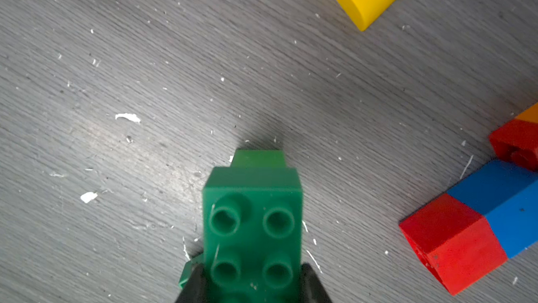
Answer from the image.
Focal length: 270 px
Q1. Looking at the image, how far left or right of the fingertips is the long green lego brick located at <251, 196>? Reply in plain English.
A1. 0.3 centimeters left.

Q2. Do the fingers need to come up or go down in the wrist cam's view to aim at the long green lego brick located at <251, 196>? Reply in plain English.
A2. Up, toward the long green lego brick located at <251, 196>.

